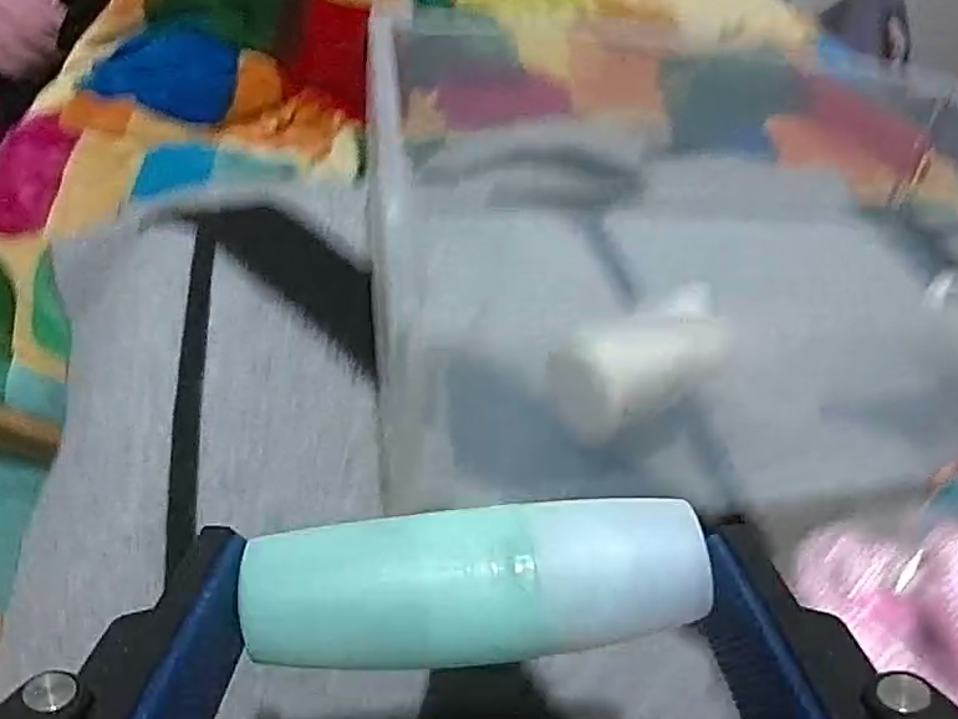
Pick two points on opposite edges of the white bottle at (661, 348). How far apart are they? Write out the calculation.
Actual size ≈ 3.6 cm
Edge pixels: (555, 402), (721, 319)
Size in the image = √((721 − 555)² + (402 − 319)²) = 186 px
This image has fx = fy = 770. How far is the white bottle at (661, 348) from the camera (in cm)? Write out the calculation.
Depth = focal length × actual size ÷ size in the image = 770 × 3.6 ÷ 186 = 14.9 cm
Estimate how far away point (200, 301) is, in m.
0.238
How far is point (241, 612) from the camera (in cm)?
10.4
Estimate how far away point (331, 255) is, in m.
0.261
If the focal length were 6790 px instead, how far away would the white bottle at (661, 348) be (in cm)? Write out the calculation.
Depth = focal length × actual size ÷ size in the image = 6790 × 3.6 ÷ 186 = 131.4 cm
